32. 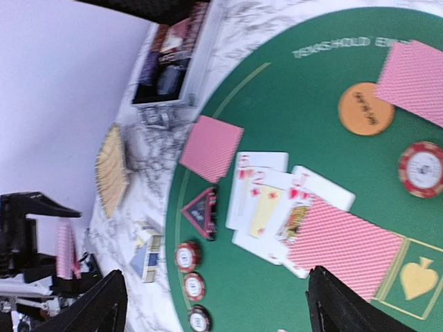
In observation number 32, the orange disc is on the right.
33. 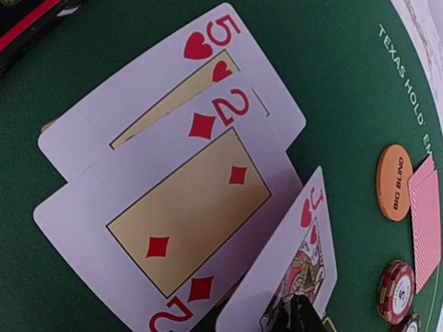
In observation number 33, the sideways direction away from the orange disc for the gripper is left.
